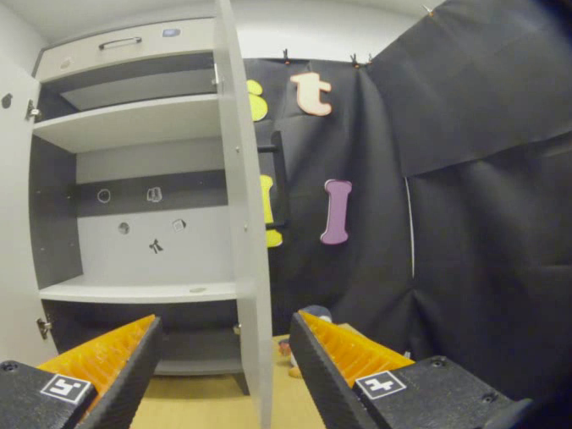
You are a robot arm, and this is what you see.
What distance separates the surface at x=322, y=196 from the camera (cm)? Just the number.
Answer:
115.1
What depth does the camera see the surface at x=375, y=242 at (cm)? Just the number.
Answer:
118.9
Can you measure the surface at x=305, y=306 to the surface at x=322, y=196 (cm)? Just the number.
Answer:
55.3
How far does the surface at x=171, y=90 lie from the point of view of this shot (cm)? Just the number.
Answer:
69.8
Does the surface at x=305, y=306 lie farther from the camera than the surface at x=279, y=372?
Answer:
yes
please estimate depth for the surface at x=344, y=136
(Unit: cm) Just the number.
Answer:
117.2
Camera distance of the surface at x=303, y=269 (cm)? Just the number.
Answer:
114.4
